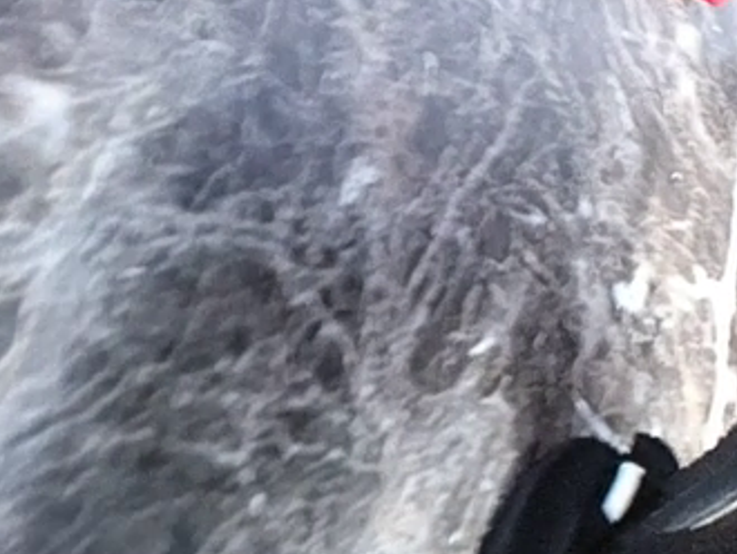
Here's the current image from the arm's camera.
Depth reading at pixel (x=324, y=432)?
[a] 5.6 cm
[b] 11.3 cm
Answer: b
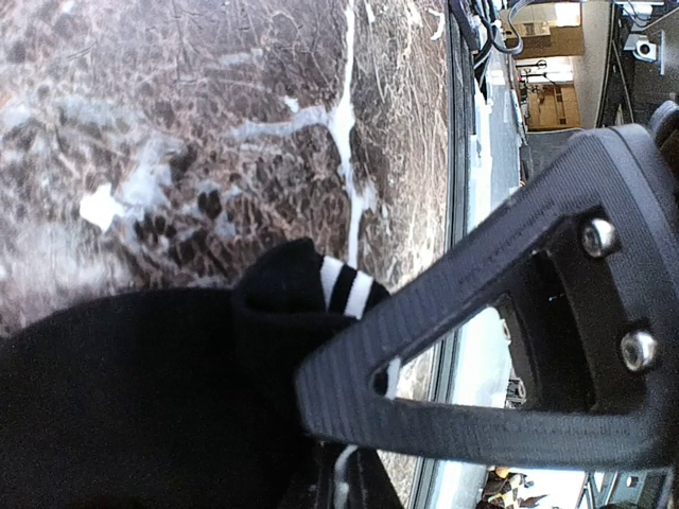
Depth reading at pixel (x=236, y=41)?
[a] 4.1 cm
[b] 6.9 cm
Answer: b
